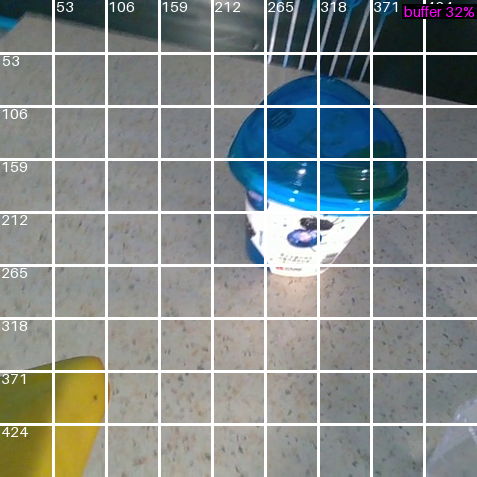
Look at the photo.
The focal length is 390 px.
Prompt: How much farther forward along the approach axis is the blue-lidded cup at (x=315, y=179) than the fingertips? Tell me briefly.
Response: About 11.8 centimeters, forward only.

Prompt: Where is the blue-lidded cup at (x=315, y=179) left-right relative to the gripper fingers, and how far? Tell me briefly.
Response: Approximately 0.9 centimeters to the right.

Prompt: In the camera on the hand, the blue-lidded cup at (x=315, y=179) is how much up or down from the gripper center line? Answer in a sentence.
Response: That's 1.1 centimeters up, gripper frame.

